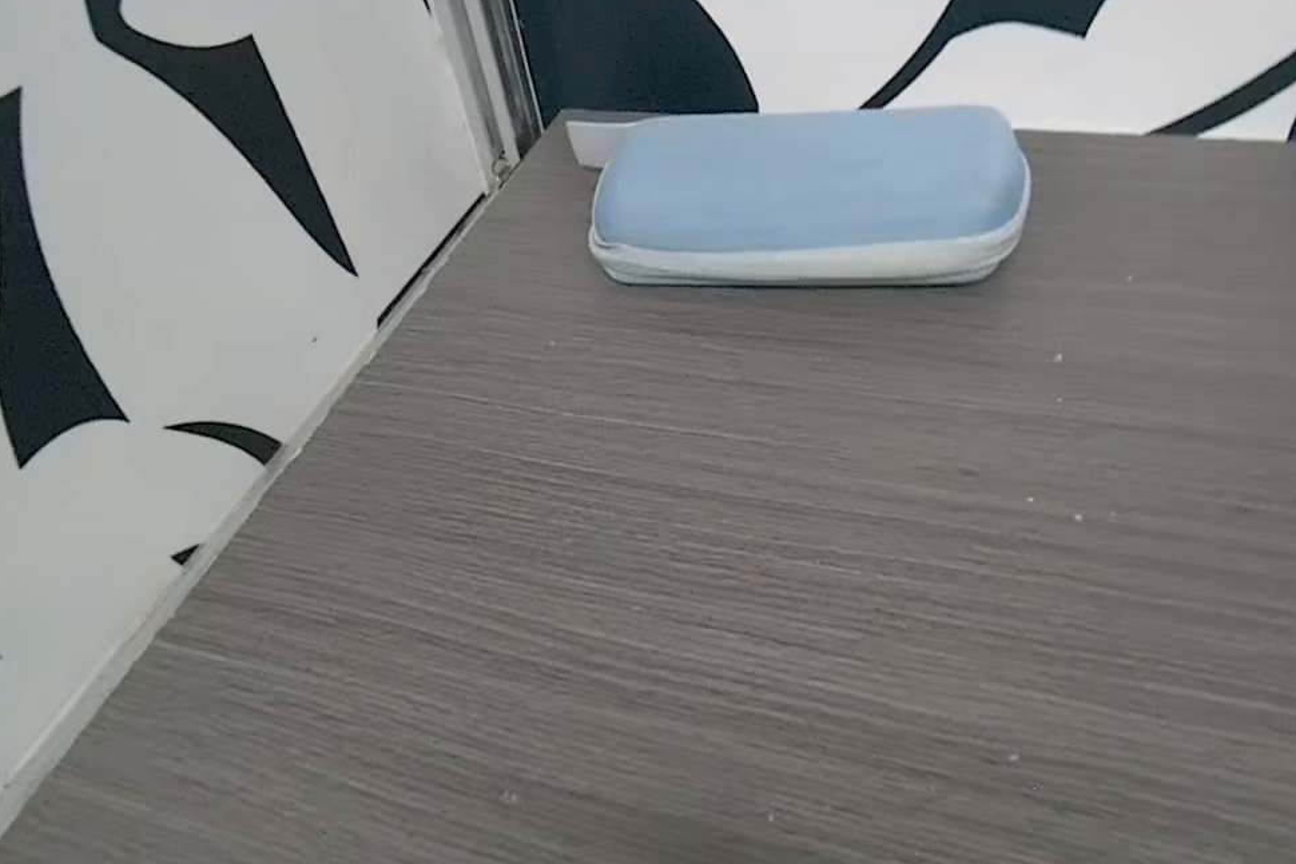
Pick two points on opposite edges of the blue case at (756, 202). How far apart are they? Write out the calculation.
Real span ≈ 17.1 cm
Edges: (592, 208), (1030, 193)
Apparent span = √((1030 − 592)² + (208 − 193)²) = 438 px
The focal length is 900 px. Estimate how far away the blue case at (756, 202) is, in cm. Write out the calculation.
Distance from the camera = focal length × real span ÷ apparent span = 900 × 17.1 ÷ 438 = 35.1 cm
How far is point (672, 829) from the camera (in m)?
0.231
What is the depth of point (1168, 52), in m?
0.419
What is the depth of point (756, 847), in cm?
22.5
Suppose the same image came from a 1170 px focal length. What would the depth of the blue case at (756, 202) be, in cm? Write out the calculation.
Distance from the camera = focal length × real span ÷ apparent span = 1170 × 17.1 ÷ 438 = 45.7 cm
